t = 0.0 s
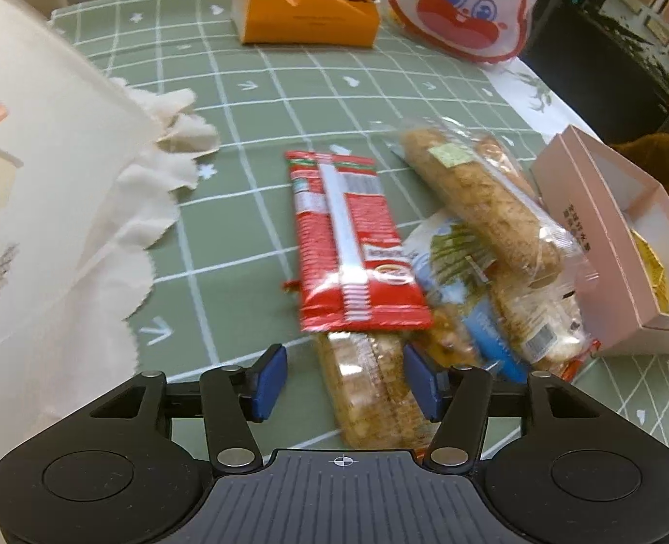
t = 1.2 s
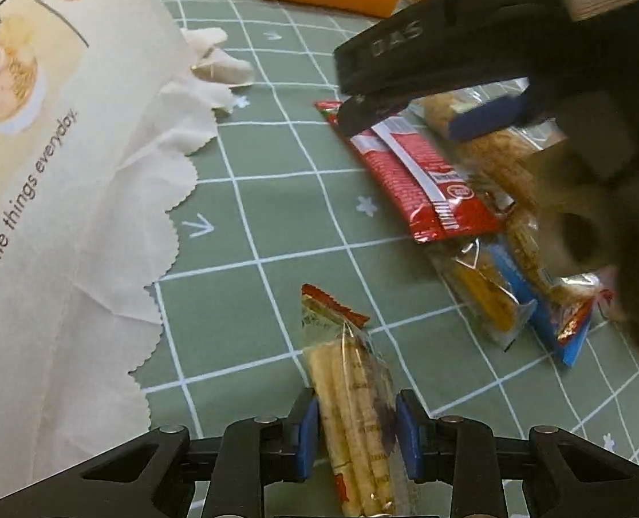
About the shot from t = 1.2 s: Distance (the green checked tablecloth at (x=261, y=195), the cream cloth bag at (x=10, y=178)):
13 cm
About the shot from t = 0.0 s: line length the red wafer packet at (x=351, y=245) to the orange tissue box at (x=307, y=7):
28 cm
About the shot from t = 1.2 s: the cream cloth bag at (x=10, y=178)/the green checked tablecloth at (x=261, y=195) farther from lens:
the green checked tablecloth
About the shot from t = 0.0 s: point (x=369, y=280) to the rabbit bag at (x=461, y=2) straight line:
43 cm
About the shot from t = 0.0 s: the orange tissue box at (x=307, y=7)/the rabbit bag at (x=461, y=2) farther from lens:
the rabbit bag
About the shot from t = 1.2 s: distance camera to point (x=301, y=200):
24 cm
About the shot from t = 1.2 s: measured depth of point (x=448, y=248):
23 cm
